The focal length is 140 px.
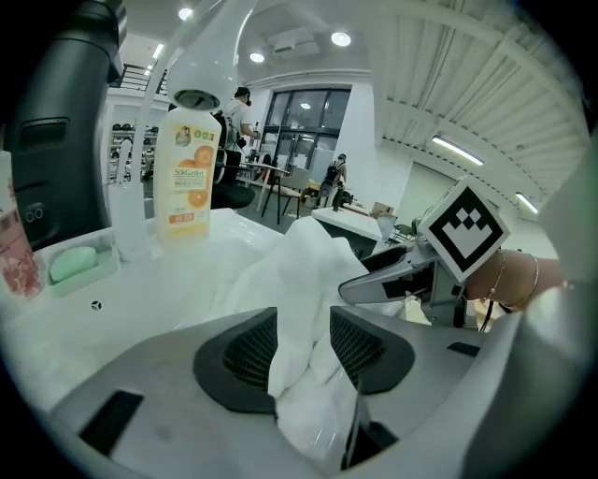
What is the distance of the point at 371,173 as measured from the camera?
381.2 centimetres

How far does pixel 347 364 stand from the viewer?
2.71 inches

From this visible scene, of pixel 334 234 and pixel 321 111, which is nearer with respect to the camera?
pixel 334 234

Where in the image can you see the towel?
(299, 271)

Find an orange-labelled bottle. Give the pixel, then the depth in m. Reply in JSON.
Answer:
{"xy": [187, 178], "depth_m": 0.172}

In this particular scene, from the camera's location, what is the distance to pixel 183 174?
0.16m

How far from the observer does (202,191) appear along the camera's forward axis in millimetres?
204

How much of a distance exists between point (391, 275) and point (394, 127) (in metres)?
4.24

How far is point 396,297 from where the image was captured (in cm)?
13.1

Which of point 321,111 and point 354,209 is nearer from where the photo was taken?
point 354,209

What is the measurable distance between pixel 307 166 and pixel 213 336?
554.4 centimetres

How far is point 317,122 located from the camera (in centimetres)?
422.9

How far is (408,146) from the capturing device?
3.13 m

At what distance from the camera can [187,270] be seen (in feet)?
0.65

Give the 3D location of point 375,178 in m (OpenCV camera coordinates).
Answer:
(2.179, -1.855, 3.807)

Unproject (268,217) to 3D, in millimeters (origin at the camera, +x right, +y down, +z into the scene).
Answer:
(-511, -332, 2070)

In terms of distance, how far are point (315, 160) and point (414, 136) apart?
322.9 cm

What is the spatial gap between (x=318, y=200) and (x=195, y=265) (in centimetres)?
381.9

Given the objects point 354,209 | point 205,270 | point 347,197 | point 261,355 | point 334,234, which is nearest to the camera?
point 261,355
